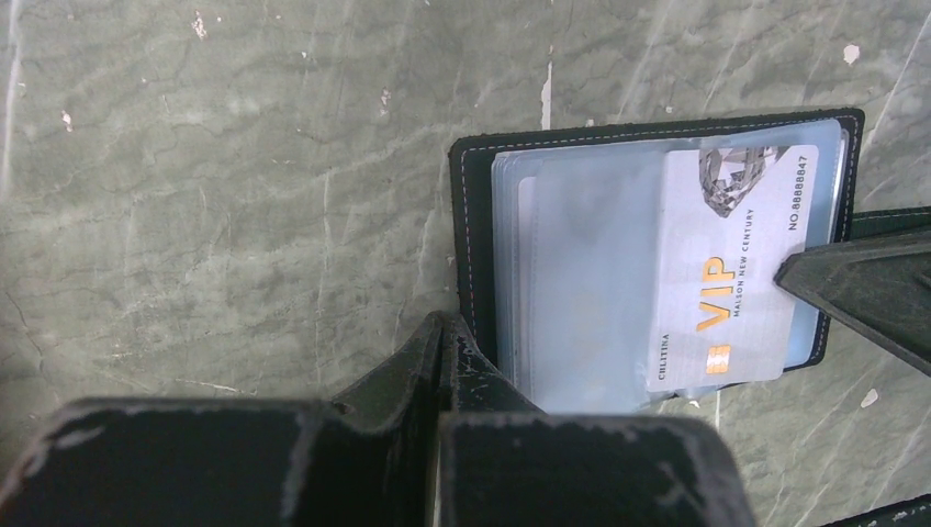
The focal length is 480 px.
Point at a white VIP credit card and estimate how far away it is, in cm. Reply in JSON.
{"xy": [735, 202], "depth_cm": 15.4}
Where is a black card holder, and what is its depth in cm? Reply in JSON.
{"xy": [473, 153], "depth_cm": 13.8}
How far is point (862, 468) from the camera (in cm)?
23.8
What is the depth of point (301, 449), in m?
0.032
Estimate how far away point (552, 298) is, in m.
0.144
